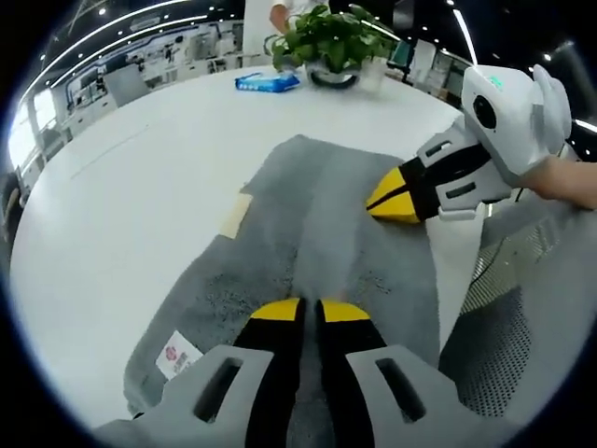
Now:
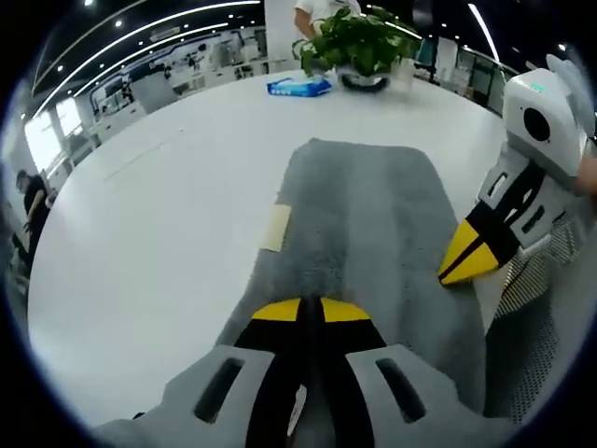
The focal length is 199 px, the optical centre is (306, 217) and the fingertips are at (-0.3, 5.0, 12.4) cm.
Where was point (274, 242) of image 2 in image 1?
[231, 229]
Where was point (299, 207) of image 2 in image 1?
[263, 199]
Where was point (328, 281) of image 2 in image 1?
[276, 273]
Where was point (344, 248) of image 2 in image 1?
[299, 242]
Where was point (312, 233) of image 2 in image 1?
[271, 225]
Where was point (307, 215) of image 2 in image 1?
[269, 206]
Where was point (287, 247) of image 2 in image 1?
[242, 236]
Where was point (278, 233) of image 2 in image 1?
[236, 221]
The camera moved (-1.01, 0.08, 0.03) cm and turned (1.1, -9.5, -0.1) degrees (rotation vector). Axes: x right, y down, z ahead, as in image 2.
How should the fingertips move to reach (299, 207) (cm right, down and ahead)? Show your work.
In image 1: (263, 199)
Lens distortion: too large to triangulate
Depth: about 16.8 cm
Right of the camera = (x - centre x) * depth / focal length = (299 - 306) * 16.8 / 199 = -0.6 cm
Down from the camera = (y - centre y) * depth / focal length = (207 - 217) * 16.8 / 199 = -0.8 cm
From the fingertips = (right, down, depth) - fingertips = (-0.6, -0.8, 16.8) - (-0.3, 5.0, 12.4) = (-0.3, -5.8, 4.4) cm
If I closed now, would that point be between the fingertips? no
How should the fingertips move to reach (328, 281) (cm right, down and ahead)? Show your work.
In image 1: (276, 273)
Lens distortion: too large to triangulate
Depth: about 12.7 cm
Right of the camera: about 1.5 cm
Down from the camera: about 4.3 cm
From the fingertips = (right, down, depth) - fingertips = (1.5, 4.3, 12.7) - (-0.3, 5.0, 12.4) = (1.8, -0.7, 0.3) cm
If I closed now, would that point be between the fingertips? yes
